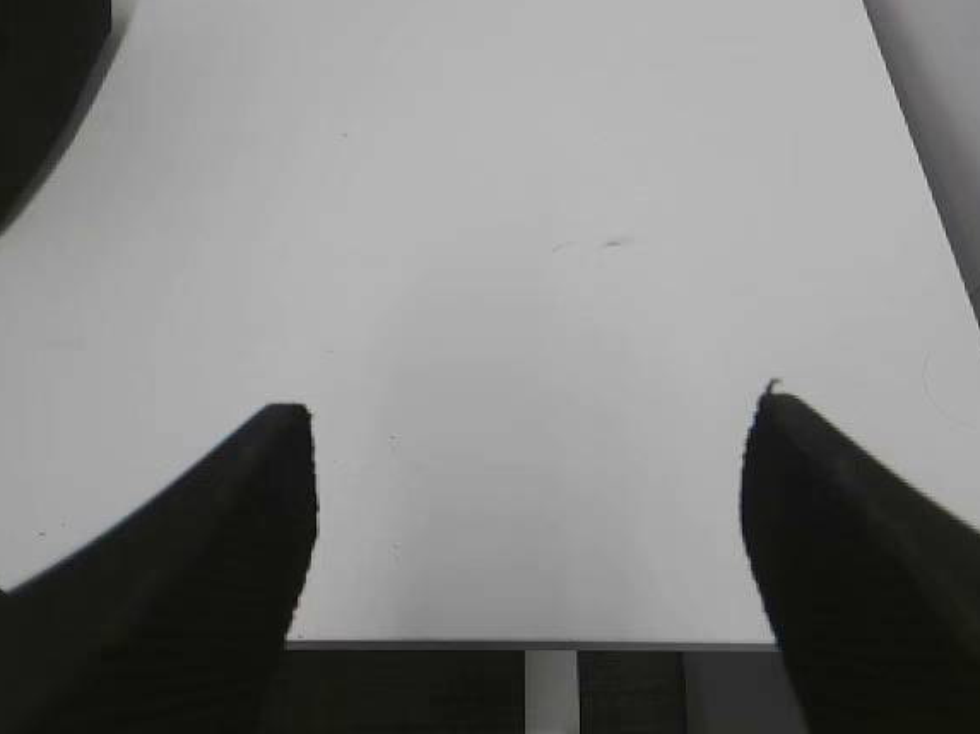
**Question:** The spot near (35,52): how far in front of the fingers, along the direction the hand points in millimetres? Format: JSON
**Answer:** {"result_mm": 253}

**Question:** Is the spot near (35,52) on the left or right of the gripper as seen in the photo? Format: JSON
**Answer:** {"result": "left"}

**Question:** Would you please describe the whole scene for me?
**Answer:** The view looks down on a pale, mostly bare surface with a few small dark marks and scuffs on it. Two dark gripper fingers reach in from the lower left and lower right, and part of a dark object with a curved edge shows in the upper left corner. Beyond the surface's front edge, at the bottom, there is a darker area with a pale vertical strip.

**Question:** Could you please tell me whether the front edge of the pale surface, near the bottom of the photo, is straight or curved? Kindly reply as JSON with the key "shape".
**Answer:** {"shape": "straight"}

**Question:** Point the gripper at the spot near (35,52): going by the camera picture, up or down? Format: JSON
**Answer:** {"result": "up"}

